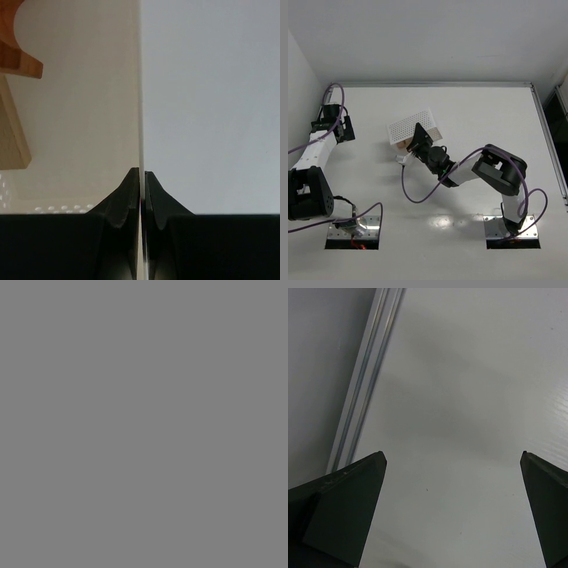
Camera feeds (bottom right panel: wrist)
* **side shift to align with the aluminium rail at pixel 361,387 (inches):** left 5
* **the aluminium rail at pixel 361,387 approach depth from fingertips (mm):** 153
